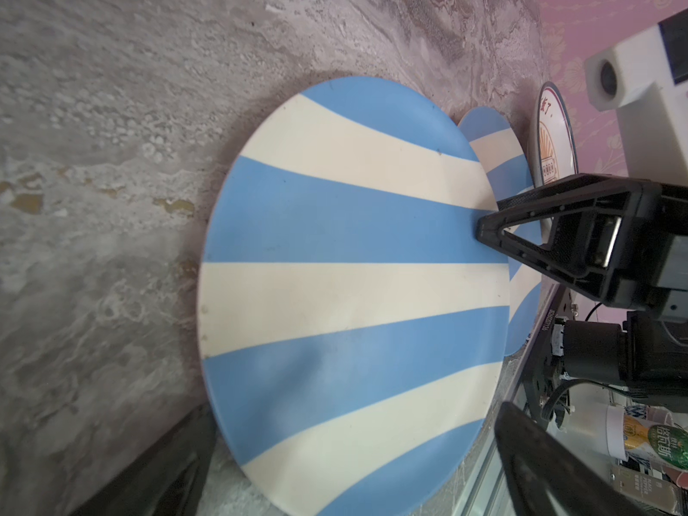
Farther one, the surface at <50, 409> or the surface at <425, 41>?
The surface at <425, 41>
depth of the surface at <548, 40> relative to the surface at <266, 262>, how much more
14.7 inches
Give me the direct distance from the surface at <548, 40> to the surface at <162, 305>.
26.7 inches
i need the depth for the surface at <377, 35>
6.8 inches
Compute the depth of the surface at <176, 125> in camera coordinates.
3.9 inches
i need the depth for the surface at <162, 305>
3.7 inches
